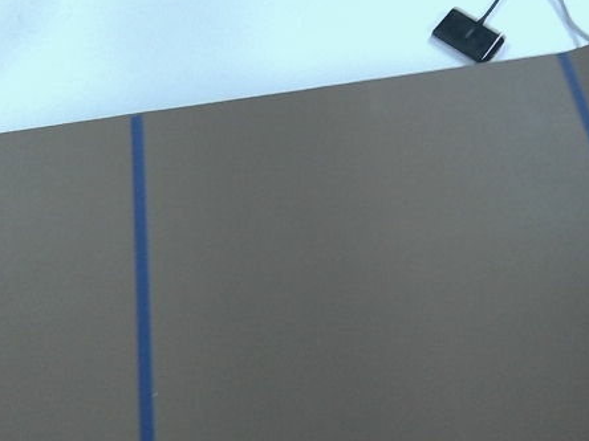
farther one between point [581, 66] and point [541, 49] ... point [541, 49]
depth to point [370, 178] (cm) ... 52
lens-to-point [389, 285] distance (cm) ... 49
camera range to point [284, 260] (cm) ... 50
point [588, 274] observed depth (cm) ... 48
est. distance point [284, 260] to point [214, 215] (cm) ... 7
point [214, 215] distance to camera (cm) ... 51
